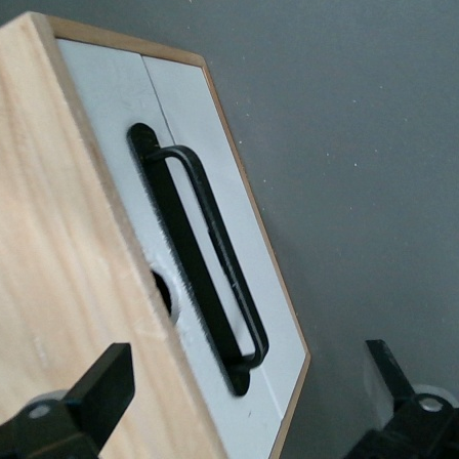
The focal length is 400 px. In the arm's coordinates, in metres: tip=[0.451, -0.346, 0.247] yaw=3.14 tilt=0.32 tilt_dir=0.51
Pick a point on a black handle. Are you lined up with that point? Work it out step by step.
Black handle: at (152, 157)
Going straight down, the gripper lands at: (333, 219)
Gap right in the image: about -0.097 m
Gap up in the image: about 0.077 m
Image right, in the arm's axes = (cos(yaw), sin(yaw)) = (cos(3.14), sin(3.14)) = (-1.000, 0.002)
Image up, in the arm's axes = (-sin(yaw), cos(yaw)) = (-0.002, -1.000)
Move = gap right * image right + gap up * image up = -0.097 * (-1.000, 0.002) + 0.077 * (-0.002, -1.000) = (0.097, -0.077) m
New position = tip + move = (0.451, -0.346) + (0.097, -0.077) = (0.548, -0.423) m
Length of the move = sqrt(0.097^2 + (-0.077)^2) = 0.124 m
Lined up (within 0.02 m)? 0.124 >= 0.02, so no
